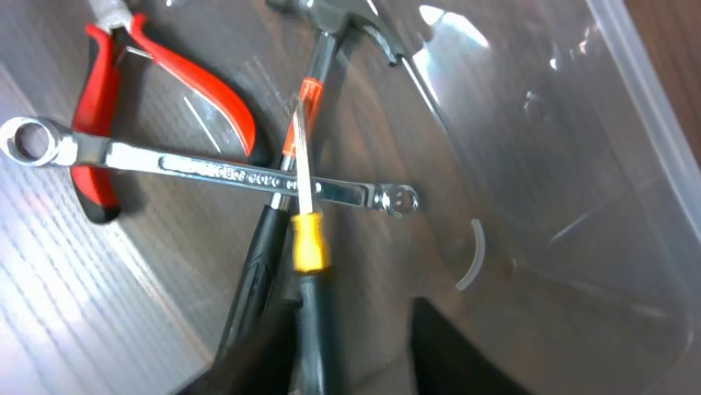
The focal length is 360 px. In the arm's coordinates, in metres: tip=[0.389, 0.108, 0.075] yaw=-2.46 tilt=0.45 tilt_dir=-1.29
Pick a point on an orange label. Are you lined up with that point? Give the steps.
Orange label: at (312, 87)
Going straight down, the gripper lands at: (316, 261)
Gap right in the image ≈ -0.003 m
Gap up in the image ≈ 0.082 m
Image right, in the arm's axes = (cos(yaw), sin(yaw)) = (cos(-2.46), sin(-2.46)) = (-0.777, -0.630)
Image up, in the arm's axes = (-sin(yaw), cos(yaw)) = (0.630, -0.777)
Move = gap right · image right + gap up · image up = -0.003 · (-0.777, -0.630) + 0.082 · (0.630, -0.777) = (0.054, -0.062) m
New position = tip + move = (0.389, 0.108) + (0.054, -0.062) = (0.443, 0.046) m
Length of the move = √(0.054² + (-0.062)²) = 0.082 m
Lined up (within 0.02 m)? 0.082 ≥ 0.02, so no
